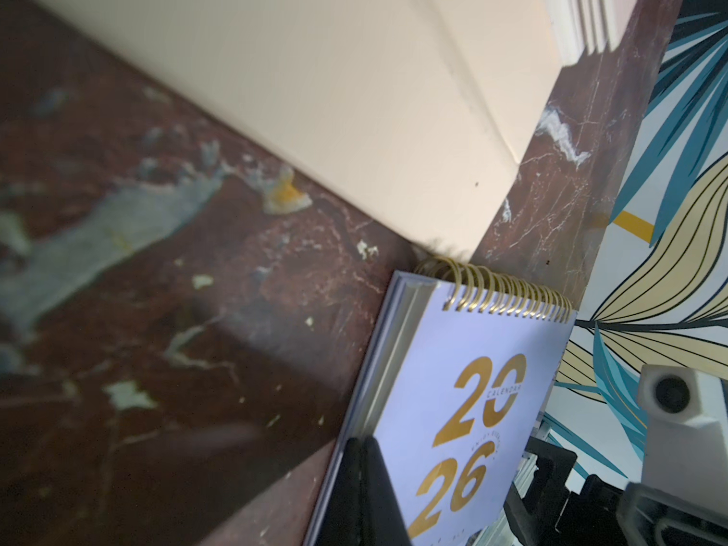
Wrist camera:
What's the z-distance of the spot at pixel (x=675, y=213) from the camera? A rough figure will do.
0.32 m
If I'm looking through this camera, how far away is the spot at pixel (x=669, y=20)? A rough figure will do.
0.22 m
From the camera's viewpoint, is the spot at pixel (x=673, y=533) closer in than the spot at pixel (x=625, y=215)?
yes
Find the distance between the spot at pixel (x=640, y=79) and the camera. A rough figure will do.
0.22 m
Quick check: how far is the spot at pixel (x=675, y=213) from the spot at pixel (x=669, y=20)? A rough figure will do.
0.17 m
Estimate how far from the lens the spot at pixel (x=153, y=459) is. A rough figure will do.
0.06 m
